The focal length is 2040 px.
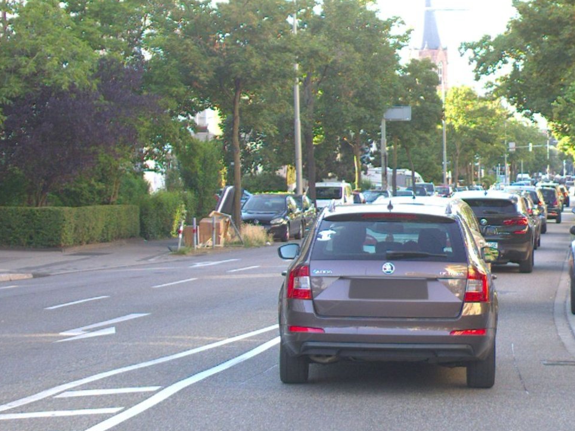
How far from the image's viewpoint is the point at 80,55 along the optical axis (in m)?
52.5

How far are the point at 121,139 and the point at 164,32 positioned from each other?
10.7m

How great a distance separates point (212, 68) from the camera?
58197 millimetres

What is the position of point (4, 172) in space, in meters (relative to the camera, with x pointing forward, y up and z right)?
(62.58, 1.29, -8.59)

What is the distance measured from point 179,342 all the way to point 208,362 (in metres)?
2.13

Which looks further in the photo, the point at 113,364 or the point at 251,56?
the point at 251,56

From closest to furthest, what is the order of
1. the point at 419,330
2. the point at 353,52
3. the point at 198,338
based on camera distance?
the point at 419,330 < the point at 198,338 < the point at 353,52

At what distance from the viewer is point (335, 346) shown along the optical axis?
1518 centimetres

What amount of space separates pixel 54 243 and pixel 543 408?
39.0 metres

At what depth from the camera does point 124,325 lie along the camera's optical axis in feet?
78.4

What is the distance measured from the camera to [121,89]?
2179 inches

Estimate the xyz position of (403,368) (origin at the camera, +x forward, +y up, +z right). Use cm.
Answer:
(1533, -114, 87)

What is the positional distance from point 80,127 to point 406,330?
1519 inches

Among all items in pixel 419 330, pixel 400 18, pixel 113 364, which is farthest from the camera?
pixel 400 18

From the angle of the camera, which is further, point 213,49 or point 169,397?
point 213,49

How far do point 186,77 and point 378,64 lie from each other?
17.1 meters

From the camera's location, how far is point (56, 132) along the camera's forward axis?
171 feet

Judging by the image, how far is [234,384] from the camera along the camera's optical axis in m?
16.6

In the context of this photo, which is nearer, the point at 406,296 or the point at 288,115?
the point at 406,296

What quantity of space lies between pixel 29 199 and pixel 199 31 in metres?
7.17

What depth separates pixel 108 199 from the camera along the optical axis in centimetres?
5891

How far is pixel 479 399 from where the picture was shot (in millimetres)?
15694

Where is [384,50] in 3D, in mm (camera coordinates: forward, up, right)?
(79828, 6430, 3785)
